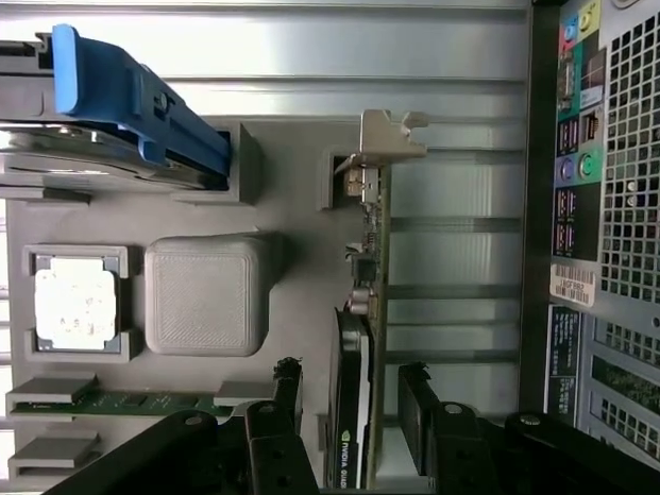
Looking through the camera, the grey block seen at (207, 295) is about 9.8 cm away.
From the look of it, the green memory stick seen at (148, 399) is 22.8 cm from the camera.
Measured from the camera, the surface at (627, 211) is 17.3 cm away.
